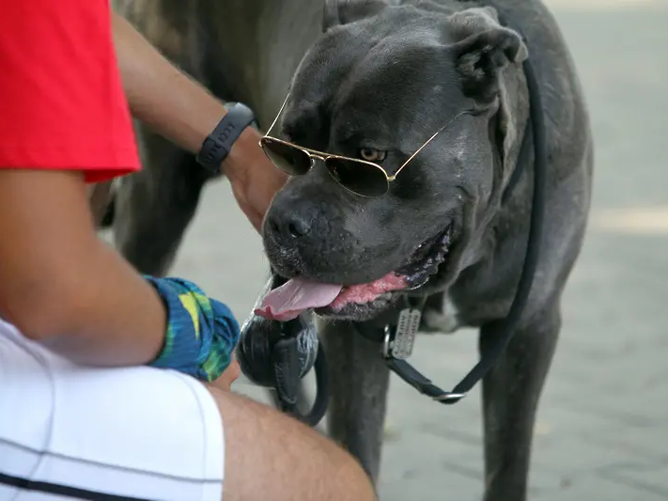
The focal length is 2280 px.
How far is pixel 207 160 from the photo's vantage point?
174 inches

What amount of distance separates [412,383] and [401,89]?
0.99 m

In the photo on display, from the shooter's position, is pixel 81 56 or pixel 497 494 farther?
pixel 497 494

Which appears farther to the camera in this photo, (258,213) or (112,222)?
(112,222)

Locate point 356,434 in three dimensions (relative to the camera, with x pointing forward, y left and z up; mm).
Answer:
(5426, -54, -438)

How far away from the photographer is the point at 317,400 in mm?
4871

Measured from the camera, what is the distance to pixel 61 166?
2.55m

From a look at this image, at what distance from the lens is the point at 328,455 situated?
3.54m

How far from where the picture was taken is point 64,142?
8.35 ft

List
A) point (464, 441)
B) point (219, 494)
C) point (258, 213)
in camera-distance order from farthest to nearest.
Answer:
1. point (464, 441)
2. point (258, 213)
3. point (219, 494)

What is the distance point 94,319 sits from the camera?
2.81m

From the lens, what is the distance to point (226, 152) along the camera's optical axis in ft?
14.4

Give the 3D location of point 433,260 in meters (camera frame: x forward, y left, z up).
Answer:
(4.35, -0.19, -0.02)

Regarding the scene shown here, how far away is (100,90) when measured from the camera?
2.64 m

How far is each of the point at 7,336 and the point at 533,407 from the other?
227 centimetres

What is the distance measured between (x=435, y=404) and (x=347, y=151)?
3.24m

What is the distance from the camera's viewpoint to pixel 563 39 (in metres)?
5.09

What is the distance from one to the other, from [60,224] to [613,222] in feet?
26.8

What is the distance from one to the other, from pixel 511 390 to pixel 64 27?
9.72 ft

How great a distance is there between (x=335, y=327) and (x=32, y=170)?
2.72m

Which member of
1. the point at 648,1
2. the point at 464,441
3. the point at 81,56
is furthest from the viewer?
the point at 648,1

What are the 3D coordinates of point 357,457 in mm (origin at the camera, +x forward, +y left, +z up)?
(5445, -56, -493)

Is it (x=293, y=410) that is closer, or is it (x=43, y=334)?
(x=43, y=334)
